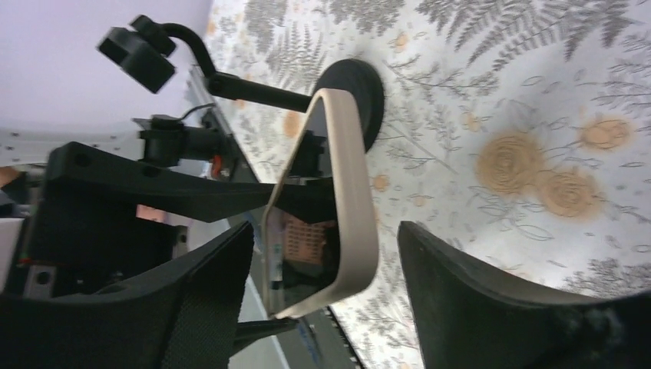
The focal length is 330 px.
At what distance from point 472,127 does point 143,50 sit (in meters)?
0.23

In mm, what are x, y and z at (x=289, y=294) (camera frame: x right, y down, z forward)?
(-19, 50, 158)

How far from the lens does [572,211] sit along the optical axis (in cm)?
19.9

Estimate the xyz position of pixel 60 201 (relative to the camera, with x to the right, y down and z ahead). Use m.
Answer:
(-0.137, 0.007, 0.167)

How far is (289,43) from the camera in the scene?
46.0cm

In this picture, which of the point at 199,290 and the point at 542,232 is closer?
the point at 199,290

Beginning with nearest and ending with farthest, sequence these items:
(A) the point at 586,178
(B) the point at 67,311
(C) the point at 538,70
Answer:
(B) the point at 67,311
(A) the point at 586,178
(C) the point at 538,70

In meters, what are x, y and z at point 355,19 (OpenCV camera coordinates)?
(0.029, -0.182, 0.357)

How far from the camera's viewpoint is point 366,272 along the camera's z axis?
10.0 centimetres

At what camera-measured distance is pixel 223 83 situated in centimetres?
26.7

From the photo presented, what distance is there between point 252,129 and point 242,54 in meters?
0.15

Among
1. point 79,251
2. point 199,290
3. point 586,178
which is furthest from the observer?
point 586,178

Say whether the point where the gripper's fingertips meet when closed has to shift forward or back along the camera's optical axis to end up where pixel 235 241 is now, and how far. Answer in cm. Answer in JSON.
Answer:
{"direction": "back", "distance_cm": 3.4}

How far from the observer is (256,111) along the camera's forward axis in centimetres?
53.4

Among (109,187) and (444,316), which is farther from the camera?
(109,187)

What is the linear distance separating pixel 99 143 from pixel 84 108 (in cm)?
37.2

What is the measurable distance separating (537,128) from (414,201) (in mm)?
109

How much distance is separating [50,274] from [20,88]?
0.77 m

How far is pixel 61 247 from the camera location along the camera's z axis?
163mm

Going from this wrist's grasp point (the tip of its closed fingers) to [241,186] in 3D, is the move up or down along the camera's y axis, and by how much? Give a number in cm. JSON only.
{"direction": "up", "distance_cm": 1.9}

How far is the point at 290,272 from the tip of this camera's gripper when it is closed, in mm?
31

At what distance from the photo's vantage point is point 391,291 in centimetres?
30.5

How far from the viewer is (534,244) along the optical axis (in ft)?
0.70

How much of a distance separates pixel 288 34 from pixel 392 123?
248mm

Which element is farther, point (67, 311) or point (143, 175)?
point (143, 175)

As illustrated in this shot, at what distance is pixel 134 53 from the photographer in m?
0.20

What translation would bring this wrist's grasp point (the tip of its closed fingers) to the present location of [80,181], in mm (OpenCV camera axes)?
(-125, -22, 17)
